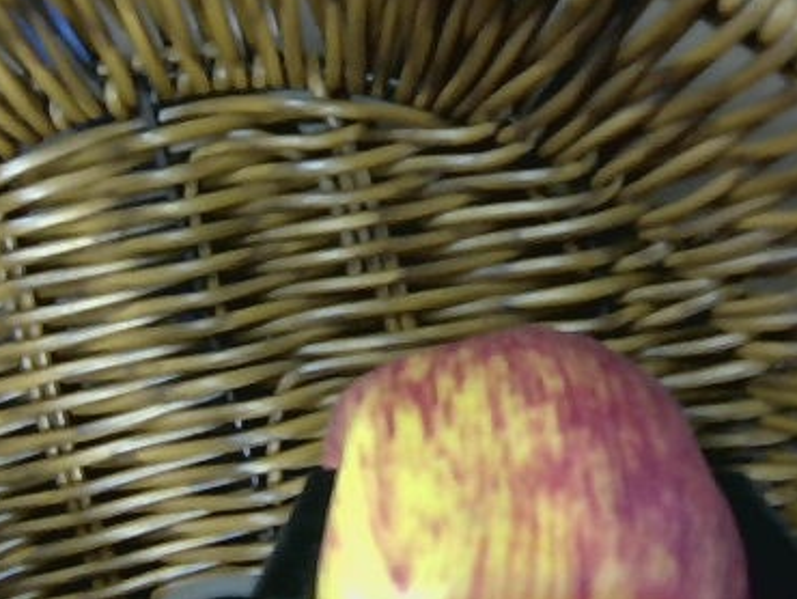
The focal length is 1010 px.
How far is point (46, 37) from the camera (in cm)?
15.8
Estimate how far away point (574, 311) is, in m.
0.183
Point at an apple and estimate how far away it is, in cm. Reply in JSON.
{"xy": [535, 552], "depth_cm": 10.6}
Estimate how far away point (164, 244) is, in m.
0.177
